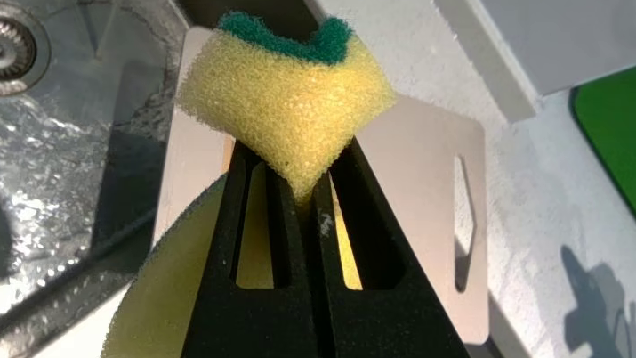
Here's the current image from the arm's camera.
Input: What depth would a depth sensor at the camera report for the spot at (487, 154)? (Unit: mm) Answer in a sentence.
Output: By my estimate, the spot at (487, 154) is 705 millimeters from the camera.
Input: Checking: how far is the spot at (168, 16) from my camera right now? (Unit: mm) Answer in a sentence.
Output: In camera coordinates, the spot at (168, 16) has a depth of 717 millimeters.
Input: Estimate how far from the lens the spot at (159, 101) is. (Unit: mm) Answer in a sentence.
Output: The distance from the camera to the spot at (159, 101) is 709 millimeters.
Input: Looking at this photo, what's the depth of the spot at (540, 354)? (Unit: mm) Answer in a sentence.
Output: The estimated depth of the spot at (540, 354) from the camera is 682 millimeters.
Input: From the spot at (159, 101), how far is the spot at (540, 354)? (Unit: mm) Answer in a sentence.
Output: Between the spot at (159, 101) and the spot at (540, 354), the distance is 531 millimeters.
